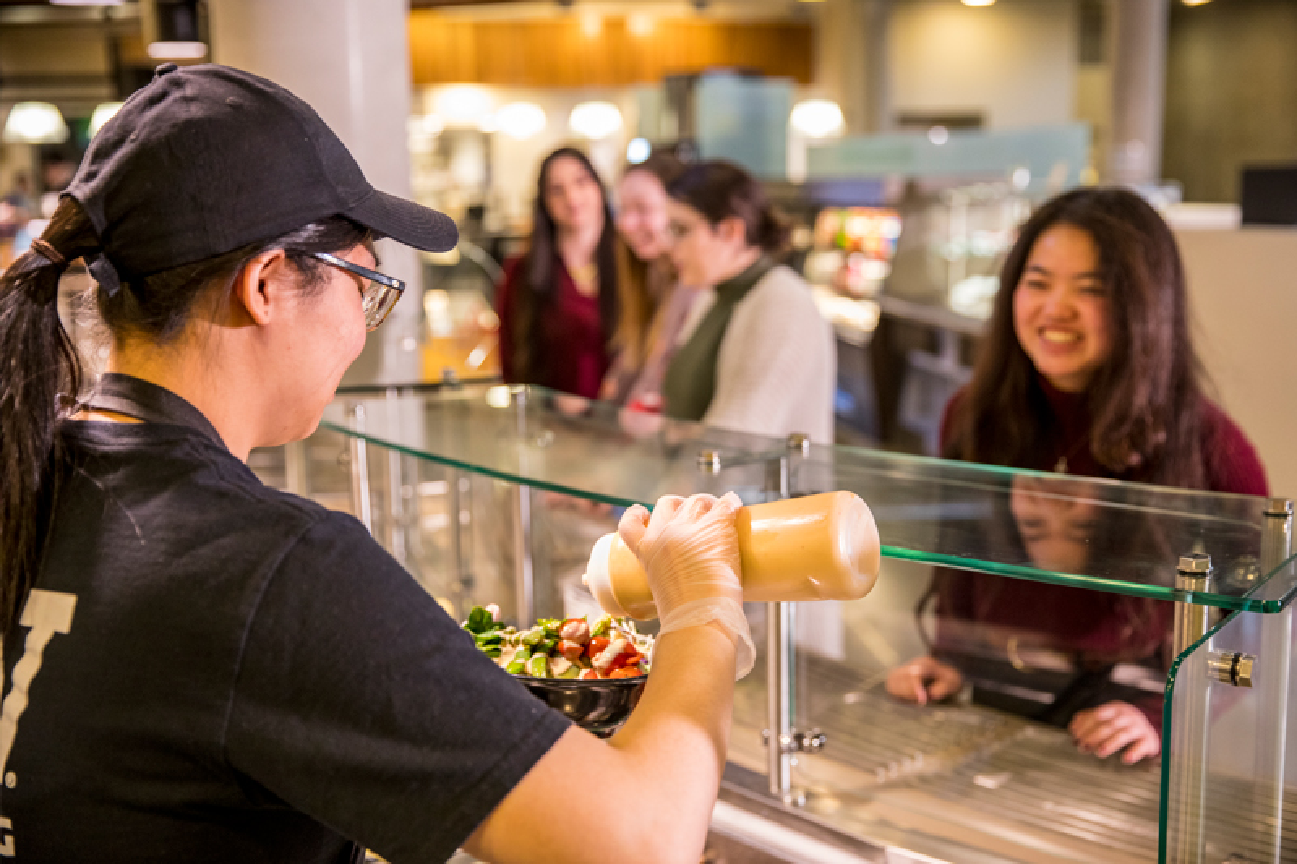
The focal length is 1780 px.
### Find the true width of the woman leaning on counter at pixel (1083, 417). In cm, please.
41.8 cm

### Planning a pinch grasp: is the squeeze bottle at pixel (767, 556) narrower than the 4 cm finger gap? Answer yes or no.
No

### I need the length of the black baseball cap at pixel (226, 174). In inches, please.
10.7 in

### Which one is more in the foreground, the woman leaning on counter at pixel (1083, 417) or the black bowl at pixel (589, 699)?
The black bowl

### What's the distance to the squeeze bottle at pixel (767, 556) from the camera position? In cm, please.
142.5 cm

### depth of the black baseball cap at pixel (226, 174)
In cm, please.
127.6 cm

